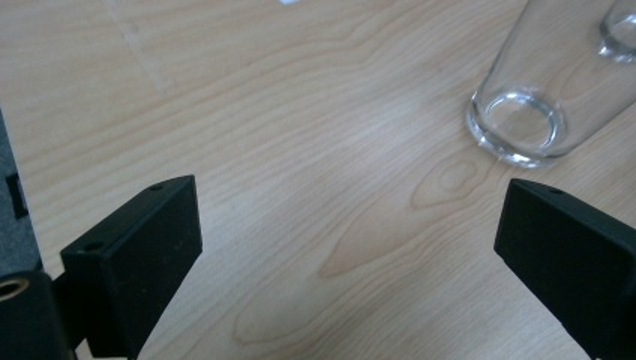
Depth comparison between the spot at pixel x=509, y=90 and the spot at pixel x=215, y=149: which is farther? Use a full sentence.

Between the spot at pixel x=215, y=149 and the spot at pixel x=509, y=90, the one that lies farther from the camera is the spot at pixel x=215, y=149.

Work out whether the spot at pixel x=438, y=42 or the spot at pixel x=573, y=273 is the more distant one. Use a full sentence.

Seen from the camera, of the spot at pixel x=438, y=42 and the spot at pixel x=573, y=273 the further one is the spot at pixel x=438, y=42.

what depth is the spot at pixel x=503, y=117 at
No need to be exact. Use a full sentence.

The estimated depth of the spot at pixel x=503, y=117 from the camera is 16 centimeters.

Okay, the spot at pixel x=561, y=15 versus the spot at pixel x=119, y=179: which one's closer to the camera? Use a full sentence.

Depth-wise, of the spot at pixel x=561, y=15 and the spot at pixel x=119, y=179, the nearer is the spot at pixel x=561, y=15.

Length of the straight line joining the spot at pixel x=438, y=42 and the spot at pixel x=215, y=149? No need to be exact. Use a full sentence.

The segment joining the spot at pixel x=438, y=42 and the spot at pixel x=215, y=149 has a length of 17 centimeters.

